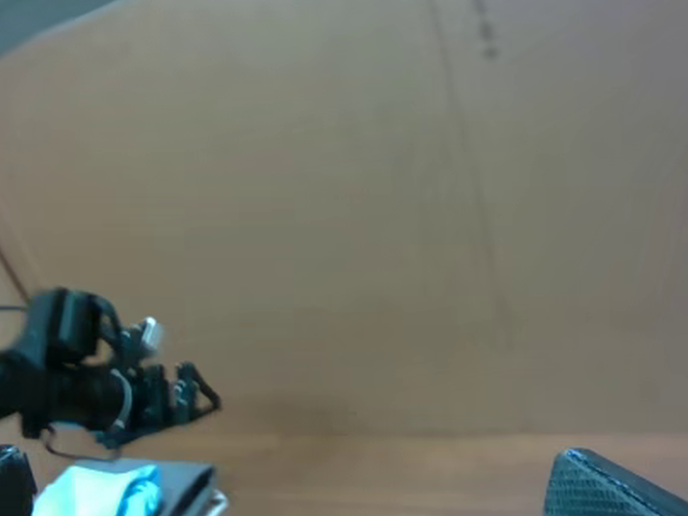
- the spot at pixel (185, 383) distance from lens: 58.2cm
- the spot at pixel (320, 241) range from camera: 82.0cm
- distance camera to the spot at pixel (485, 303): 77.9cm
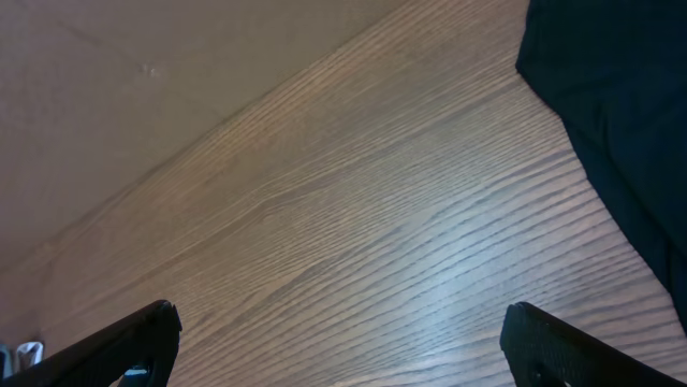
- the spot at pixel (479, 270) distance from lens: 31.9cm
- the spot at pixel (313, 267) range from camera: 39.2cm
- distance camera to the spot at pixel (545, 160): 31.9cm
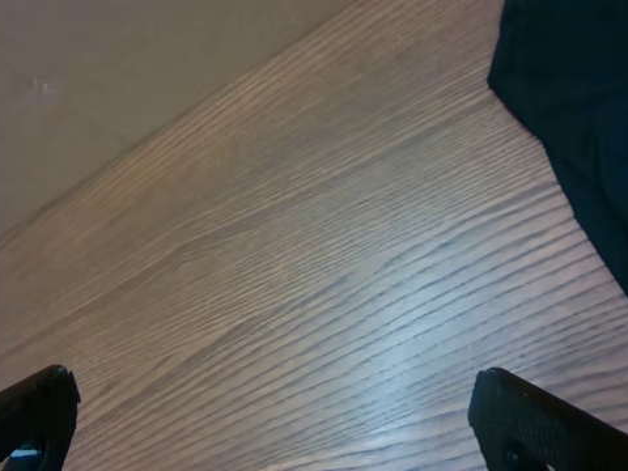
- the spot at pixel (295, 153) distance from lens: 41.5cm
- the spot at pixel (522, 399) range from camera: 8.1cm
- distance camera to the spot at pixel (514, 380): 8.7cm
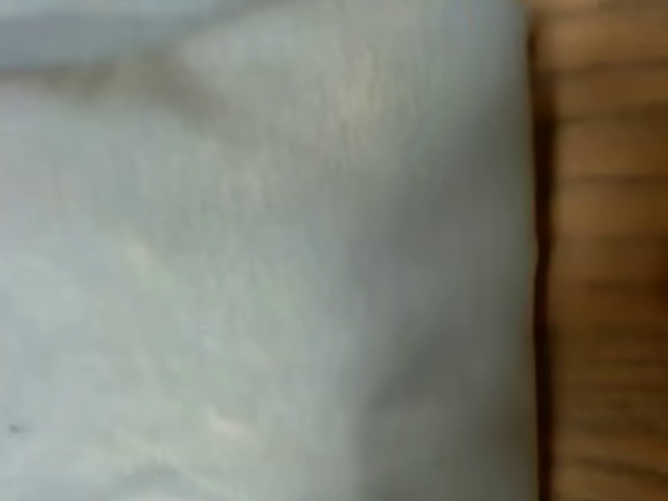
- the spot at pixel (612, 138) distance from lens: 11.8cm
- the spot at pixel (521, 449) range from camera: 13.5cm
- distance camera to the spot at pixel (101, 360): 16.8cm
